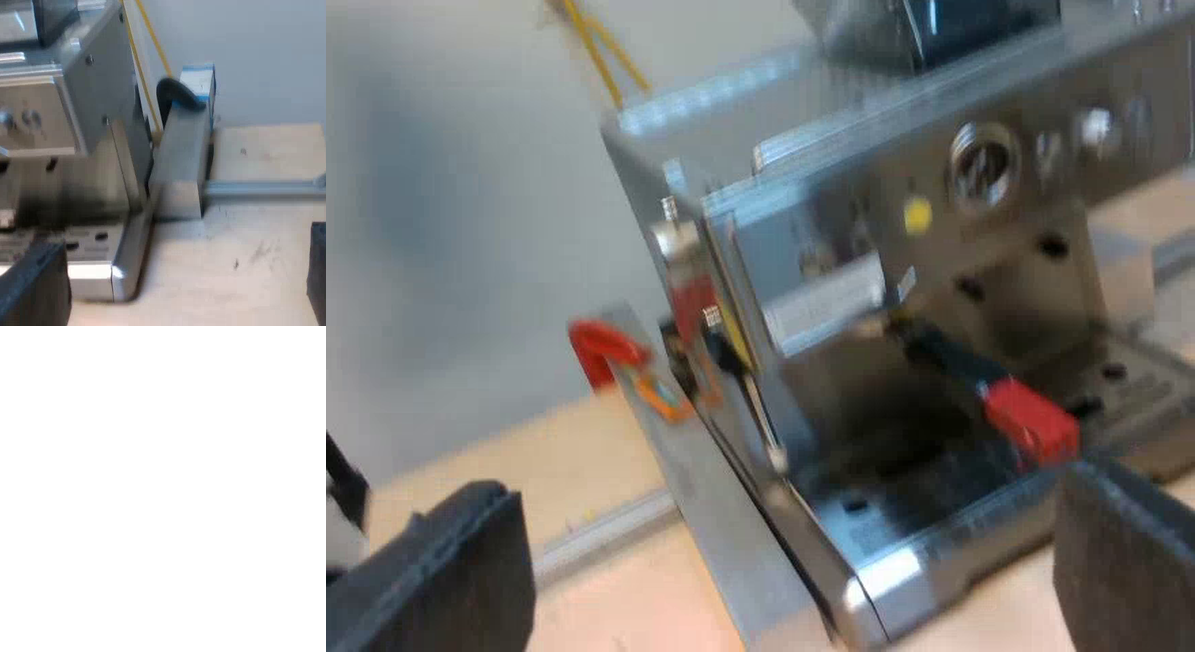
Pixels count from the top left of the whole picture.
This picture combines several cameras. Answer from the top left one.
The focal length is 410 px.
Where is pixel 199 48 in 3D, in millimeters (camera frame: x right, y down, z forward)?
(115, -358, 1312)

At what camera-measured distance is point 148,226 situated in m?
0.628

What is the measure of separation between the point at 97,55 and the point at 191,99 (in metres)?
0.354

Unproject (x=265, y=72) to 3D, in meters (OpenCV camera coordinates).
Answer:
(0.325, -0.289, 1.320)

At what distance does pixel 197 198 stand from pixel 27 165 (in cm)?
25.8

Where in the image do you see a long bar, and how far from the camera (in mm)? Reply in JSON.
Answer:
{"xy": [273, 189], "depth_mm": 669}

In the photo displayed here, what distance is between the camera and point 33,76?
1.324 ft

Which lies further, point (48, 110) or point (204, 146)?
point (204, 146)

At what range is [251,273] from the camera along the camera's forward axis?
0.557 m

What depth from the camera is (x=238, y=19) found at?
124.3cm

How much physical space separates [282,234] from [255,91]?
83.4 centimetres

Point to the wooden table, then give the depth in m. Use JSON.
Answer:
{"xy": [260, 237], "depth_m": 0.610}

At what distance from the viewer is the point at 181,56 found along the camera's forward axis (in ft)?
4.378

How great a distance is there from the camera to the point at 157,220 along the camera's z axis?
676 millimetres

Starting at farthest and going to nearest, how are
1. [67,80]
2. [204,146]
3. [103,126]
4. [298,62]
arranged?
[298,62], [204,146], [103,126], [67,80]

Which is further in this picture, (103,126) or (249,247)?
(249,247)

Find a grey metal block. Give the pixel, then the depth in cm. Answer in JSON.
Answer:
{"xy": [180, 163], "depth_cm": 66.6}

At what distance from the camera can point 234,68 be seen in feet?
4.365

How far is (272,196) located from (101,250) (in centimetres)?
28.8

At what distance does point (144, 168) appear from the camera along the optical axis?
635 mm
